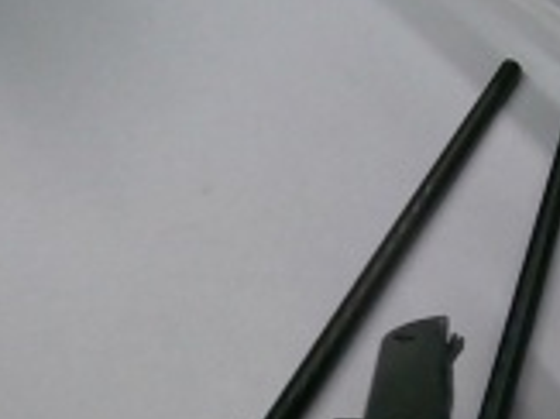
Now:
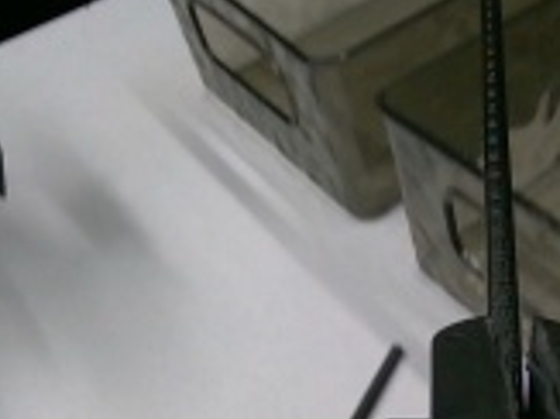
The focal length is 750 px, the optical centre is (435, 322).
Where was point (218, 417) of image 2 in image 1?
[169, 157]
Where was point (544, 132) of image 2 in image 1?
out of view
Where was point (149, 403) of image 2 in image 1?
[67, 135]
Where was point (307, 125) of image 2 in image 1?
out of view
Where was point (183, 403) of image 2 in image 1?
[117, 136]
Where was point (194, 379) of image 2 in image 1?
[134, 101]
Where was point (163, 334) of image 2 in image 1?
[91, 36]
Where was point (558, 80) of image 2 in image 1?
out of view
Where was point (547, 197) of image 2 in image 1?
out of view
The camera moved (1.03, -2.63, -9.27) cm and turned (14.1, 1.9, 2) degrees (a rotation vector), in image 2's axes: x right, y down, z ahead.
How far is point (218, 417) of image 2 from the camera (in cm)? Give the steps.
Match in image 1: (169, 157)
Lens distortion: small
With the camera's turn undone = (169, 157) rotated by (-14.1, -1.9, -2) degrees = (144, 353)
Disparity in x = 144 - 218 = -74 px
Pixels from centre = 144 - 435 = -291 px
Depth = (focal length * move right - pixels from centre * move ahead) / disparity = (750 * 1.03 - (-291) * (-9.27)) / (-74) = (772.5 - 2697.57) / (-74) = -1925.07 / (-74) = 26.0 cm
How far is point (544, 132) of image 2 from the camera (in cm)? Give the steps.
Match in image 1: out of view, so can't triangulate
Depth by eye: about 30.2 cm
